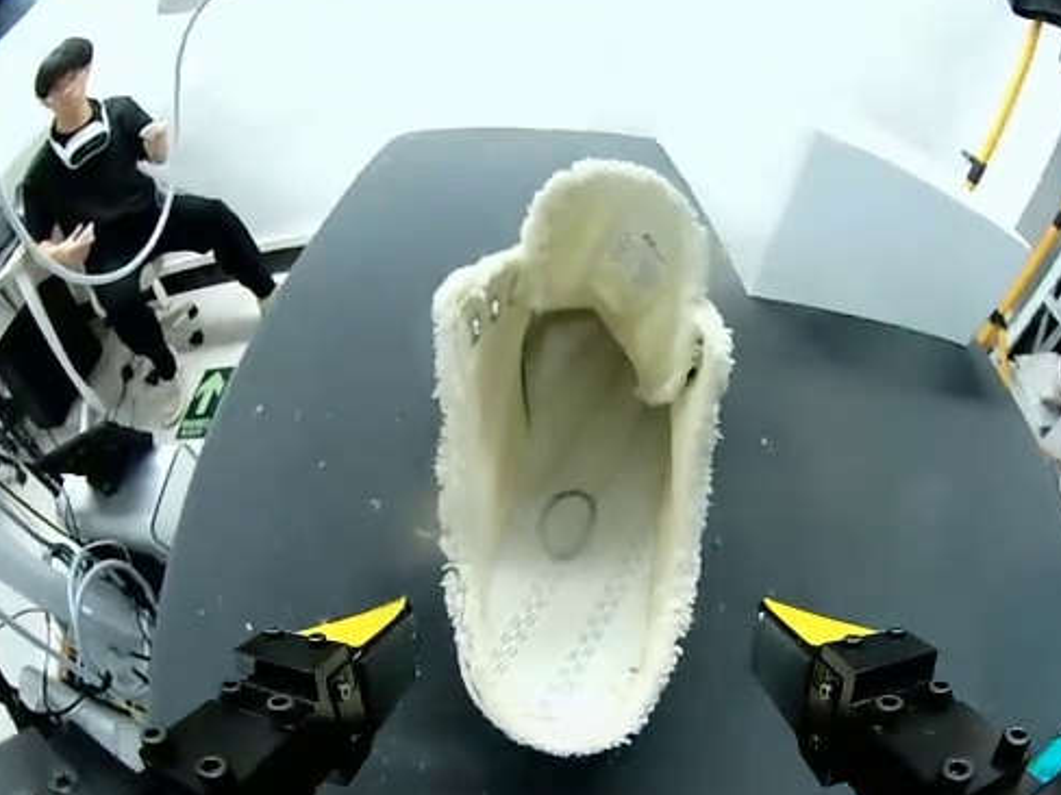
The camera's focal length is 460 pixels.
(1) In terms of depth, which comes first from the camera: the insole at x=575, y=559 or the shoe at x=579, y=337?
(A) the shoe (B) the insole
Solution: B
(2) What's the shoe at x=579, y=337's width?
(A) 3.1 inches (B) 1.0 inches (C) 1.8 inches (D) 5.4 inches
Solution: A
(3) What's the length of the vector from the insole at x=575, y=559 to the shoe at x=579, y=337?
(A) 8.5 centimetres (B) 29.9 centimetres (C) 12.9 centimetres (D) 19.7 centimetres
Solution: C
